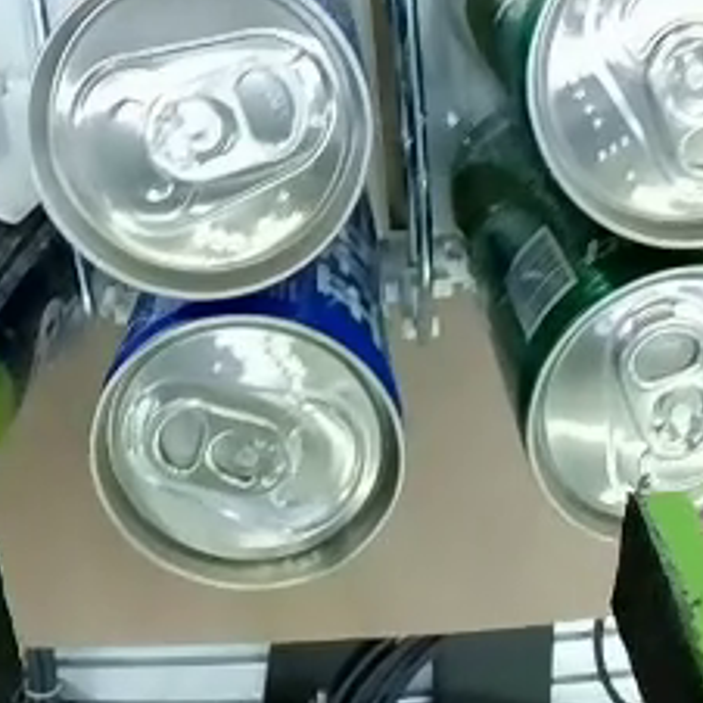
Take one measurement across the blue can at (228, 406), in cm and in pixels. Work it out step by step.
Physical span ≈ 4.9 cm
Edge pixels: (95, 425), (397, 384)
Apparent span = √((397 − 95)² + (425 − 384)²) = 305 px
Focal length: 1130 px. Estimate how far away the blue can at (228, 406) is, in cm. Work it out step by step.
Distance from the camera = focal length × physical span ÷ apparent span = 1130 × 4.9 ÷ 305 = 18.2 cm
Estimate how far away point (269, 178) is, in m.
0.163
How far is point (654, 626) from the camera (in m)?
0.117
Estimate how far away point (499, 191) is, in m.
0.247
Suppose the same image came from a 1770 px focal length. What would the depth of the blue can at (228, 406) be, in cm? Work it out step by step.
Distance from the camera = focal length × physical span ÷ apparent span = 1770 × 4.9 ÷ 305 = 28.4 cm
